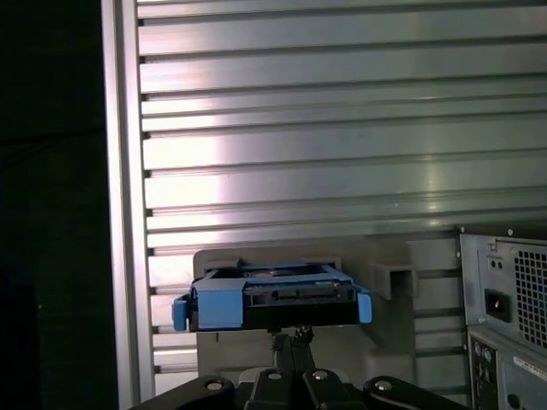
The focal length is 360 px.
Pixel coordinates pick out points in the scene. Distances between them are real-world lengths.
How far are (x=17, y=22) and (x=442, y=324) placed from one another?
4.945 ft

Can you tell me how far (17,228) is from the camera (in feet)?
3.79

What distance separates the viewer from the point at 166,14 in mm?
376

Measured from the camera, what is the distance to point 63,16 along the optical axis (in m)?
1.20

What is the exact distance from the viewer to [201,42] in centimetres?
37.4

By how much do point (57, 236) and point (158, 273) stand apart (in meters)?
0.98

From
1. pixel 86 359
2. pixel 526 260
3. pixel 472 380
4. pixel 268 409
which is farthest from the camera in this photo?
pixel 86 359

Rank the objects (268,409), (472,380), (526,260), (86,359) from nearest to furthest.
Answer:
(268,409) < (526,260) < (472,380) < (86,359)

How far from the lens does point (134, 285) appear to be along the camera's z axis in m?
0.37

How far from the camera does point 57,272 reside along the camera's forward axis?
1.15 meters

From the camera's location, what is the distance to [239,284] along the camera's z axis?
9.04 inches

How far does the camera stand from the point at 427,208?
0.37 metres

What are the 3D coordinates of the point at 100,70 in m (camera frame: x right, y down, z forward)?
(-0.570, -0.444, 1.185)

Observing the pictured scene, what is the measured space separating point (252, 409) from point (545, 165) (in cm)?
41.7

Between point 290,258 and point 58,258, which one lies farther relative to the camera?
point 58,258

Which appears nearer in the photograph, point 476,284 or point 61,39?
point 476,284

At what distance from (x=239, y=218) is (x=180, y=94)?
5.57 inches

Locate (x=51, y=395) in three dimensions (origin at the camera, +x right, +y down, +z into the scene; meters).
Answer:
(-0.709, 0.610, 1.135)

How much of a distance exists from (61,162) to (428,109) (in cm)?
116.2

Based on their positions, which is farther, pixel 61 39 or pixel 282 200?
pixel 61 39

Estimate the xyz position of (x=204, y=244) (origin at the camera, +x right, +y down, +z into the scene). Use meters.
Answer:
(-0.070, 0.041, 0.368)

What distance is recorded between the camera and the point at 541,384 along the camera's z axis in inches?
10.34

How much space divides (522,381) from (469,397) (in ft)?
0.33
